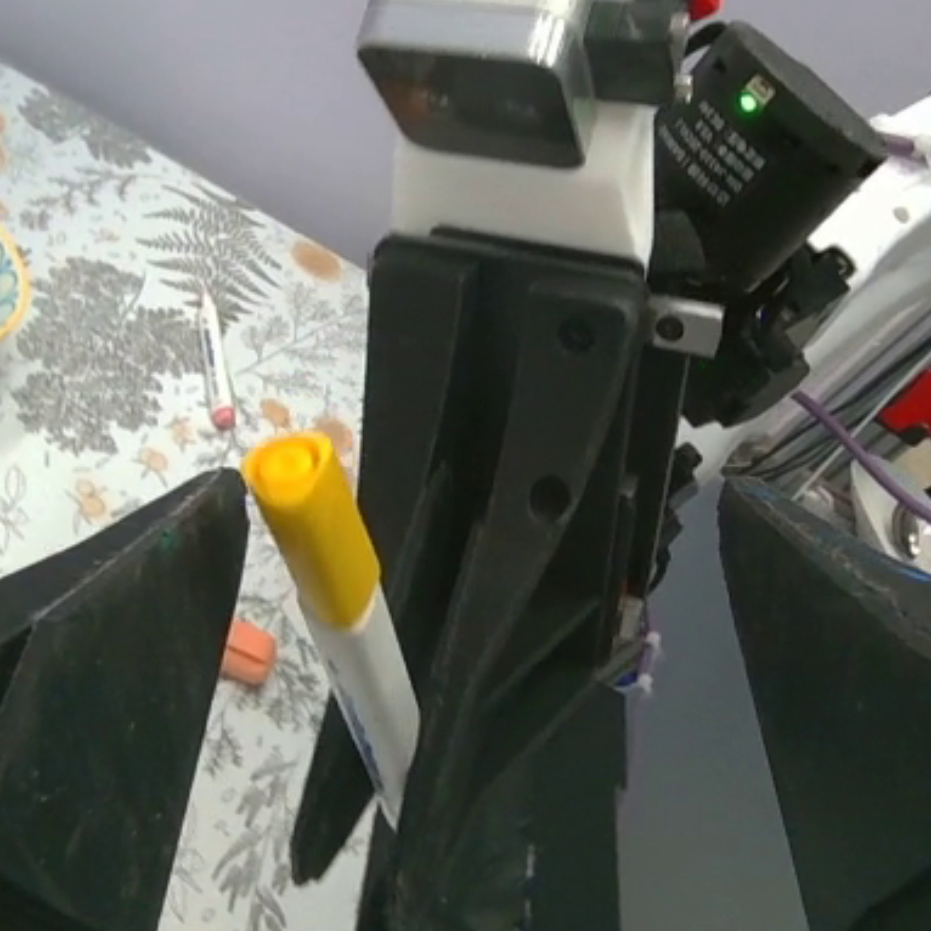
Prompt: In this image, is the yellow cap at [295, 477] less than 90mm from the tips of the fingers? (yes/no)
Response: yes

